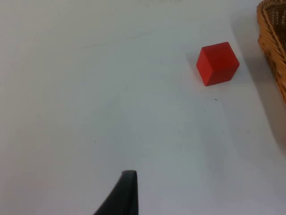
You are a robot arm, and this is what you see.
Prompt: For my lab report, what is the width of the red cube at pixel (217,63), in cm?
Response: About 6.8 centimeters

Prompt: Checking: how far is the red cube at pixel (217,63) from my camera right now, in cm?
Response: About 43.7 centimeters

